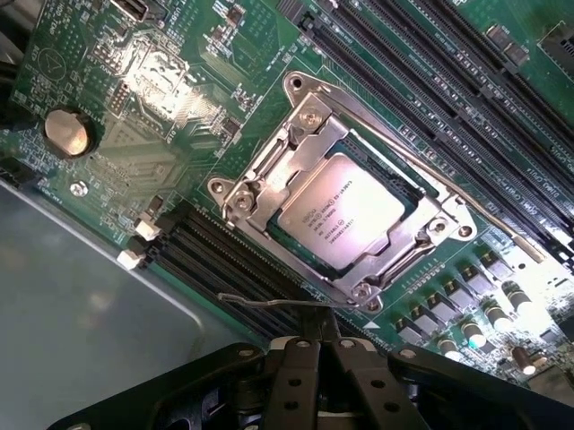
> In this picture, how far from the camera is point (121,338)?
15.5 cm.
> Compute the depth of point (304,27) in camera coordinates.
11.4 cm.
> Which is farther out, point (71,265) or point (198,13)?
Point (71,265).
